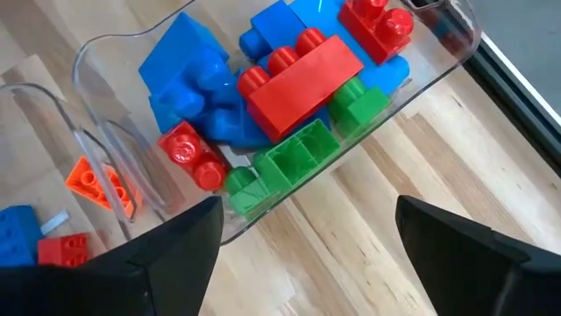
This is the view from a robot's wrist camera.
<question>Nudge the green block at (355,105) a little leftward in the picture: are the small orange block at (82,183) and the green block at (355,105) then closer together or further apart?</question>
<answer>closer together</answer>
<question>Sweeping a vertical line from the image's left edge toward its right, would it reach the small blue block at (277,29) before the small orange block at (82,183)?</question>
<answer>no</answer>
